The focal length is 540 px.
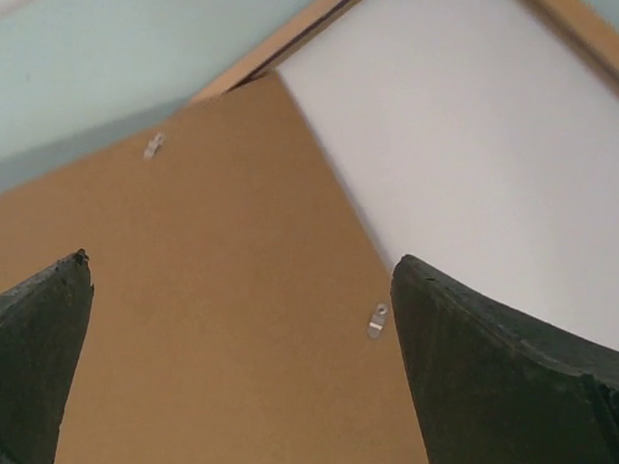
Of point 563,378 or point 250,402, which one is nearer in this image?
point 563,378

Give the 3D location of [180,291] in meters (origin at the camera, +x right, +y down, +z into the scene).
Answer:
(-0.084, 0.038, 0.340)

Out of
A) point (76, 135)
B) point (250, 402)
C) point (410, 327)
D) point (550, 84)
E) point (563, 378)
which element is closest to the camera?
point (563, 378)

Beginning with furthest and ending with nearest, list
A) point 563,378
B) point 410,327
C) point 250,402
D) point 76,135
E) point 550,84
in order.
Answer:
1. point 76,135
2. point 550,84
3. point 250,402
4. point 410,327
5. point 563,378

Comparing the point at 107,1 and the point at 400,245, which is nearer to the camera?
the point at 400,245

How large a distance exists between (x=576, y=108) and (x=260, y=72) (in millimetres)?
217

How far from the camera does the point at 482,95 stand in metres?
0.361

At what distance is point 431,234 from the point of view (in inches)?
13.98

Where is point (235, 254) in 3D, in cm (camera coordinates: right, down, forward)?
(-4.9, 1.4, 35.0)

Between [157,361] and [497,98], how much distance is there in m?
0.274

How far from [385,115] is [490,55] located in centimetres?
7.8

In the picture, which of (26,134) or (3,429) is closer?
(3,429)

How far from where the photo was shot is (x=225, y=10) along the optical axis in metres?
0.432

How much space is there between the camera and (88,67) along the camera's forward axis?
0.465m

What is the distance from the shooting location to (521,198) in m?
0.344

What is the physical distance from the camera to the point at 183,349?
327 mm

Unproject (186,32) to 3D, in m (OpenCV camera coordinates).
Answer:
(-0.106, -0.171, 0.440)

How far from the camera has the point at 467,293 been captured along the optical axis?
4.69 inches

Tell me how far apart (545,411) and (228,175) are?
312 millimetres

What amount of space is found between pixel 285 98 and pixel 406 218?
0.127 m

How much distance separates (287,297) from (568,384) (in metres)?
0.270

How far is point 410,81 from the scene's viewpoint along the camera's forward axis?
377 mm

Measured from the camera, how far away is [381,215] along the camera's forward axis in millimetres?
366
